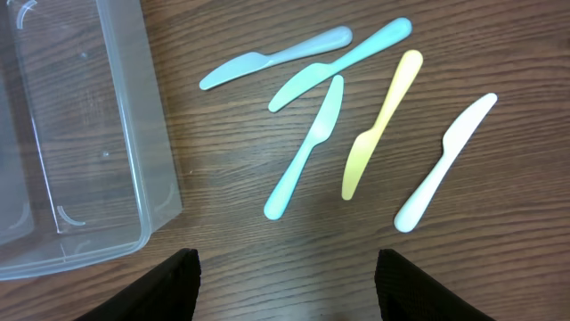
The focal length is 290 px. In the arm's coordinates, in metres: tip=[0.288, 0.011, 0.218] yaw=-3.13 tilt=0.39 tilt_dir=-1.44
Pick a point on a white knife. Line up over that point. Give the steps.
White knife: at (460, 132)
Going straight down, the gripper lands at: (293, 183)
Gap right in the picture ≈ 0.175 m
Gap up in the picture ≈ 0.056 m
Picture right, in the arm's axes = (cos(yaw), sin(yaw)) = (cos(-3.13), sin(-3.13)) = (-1.000, -0.012)
Picture up, in the arm's axes = (-sin(yaw), cos(yaw)) = (0.012, -1.000)
Move = gap right × picture right + gap up × picture up = 0.175 × (-1.000, -0.012) + 0.056 × (0.012, -1.000) = (-0.174, -0.058) m
Goal = tip + move = (0.288, 0.011) + (-0.174, -0.058) = (0.114, -0.047) m
Length of the move = √((-0.174)² + (-0.058)²) = 0.183 m
Lined up before moving (within 0.02 m)? 0.183 ≥ 0.02, so no
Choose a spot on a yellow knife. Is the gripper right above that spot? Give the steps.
Yellow knife: at (412, 59)
Going straight down, the gripper lands at: (293, 183)
Gap right in the picture ≈ 0.125 m
Gap up in the picture ≈ 0.133 m
Picture right, in the arm's axes = (cos(yaw), sin(yaw)) = (cos(-3.13), sin(-3.13)) = (-1.000, -0.012)
Picture up, in the arm's axes = (-sin(yaw), cos(yaw)) = (0.012, -1.000)
Move = gap right × picture right + gap up × picture up = 0.125 × (-1.000, -0.012) + 0.133 × (0.012, -1.000) = (-0.123, -0.135) m
Goal = tip + move = (0.288, 0.011) + (-0.123, -0.135) = (0.165, -0.124) m
Length of the move = √((-0.123)² + (-0.135)²) = 0.183 m
Lined up (within 0.02 m)? 0.183 ≥ 0.02, so no
